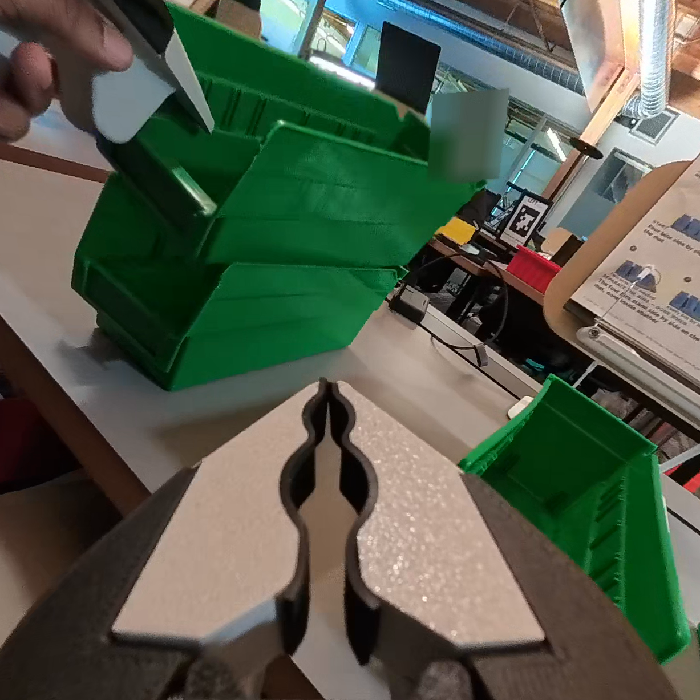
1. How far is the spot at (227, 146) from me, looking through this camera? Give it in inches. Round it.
13 inches.
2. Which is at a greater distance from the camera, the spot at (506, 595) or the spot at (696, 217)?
The spot at (696, 217).
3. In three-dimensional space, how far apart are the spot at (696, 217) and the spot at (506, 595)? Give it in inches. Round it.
24 inches.
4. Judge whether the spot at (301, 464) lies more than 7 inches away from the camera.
No.
